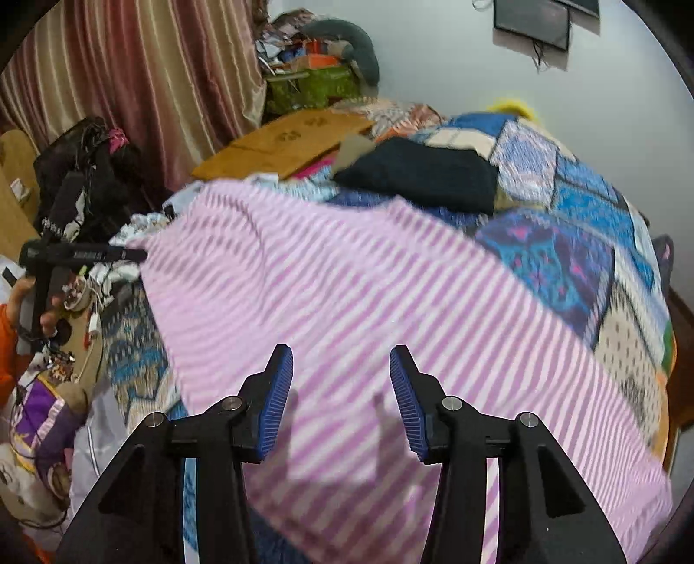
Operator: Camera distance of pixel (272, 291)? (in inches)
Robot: approximately 9 inches
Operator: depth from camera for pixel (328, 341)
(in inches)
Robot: approximately 8 inches
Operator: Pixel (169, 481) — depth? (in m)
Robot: approximately 0.05 metres
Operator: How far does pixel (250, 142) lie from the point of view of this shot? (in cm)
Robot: approximately 70 centimetres
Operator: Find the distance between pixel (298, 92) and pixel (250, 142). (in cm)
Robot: approximately 93 centimetres
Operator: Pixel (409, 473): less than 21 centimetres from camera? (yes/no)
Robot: yes
